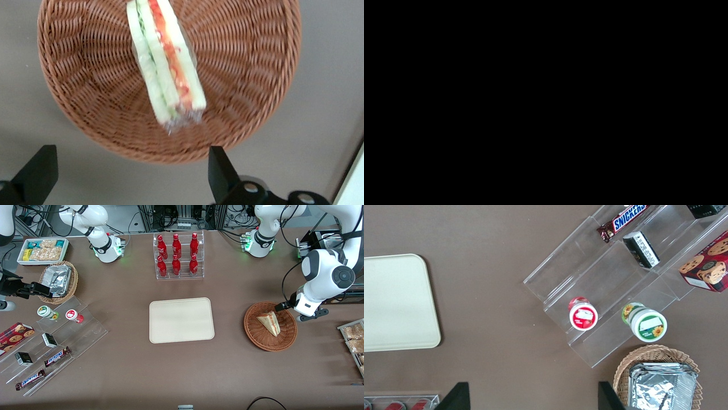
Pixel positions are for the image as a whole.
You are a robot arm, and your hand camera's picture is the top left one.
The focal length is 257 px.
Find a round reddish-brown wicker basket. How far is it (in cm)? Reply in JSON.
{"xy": [87, 71], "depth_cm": 33.8}
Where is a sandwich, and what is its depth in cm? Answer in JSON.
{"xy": [165, 61], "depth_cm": 24.4}
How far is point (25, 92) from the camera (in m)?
0.361
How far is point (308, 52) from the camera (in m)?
0.341
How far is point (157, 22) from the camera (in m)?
0.265
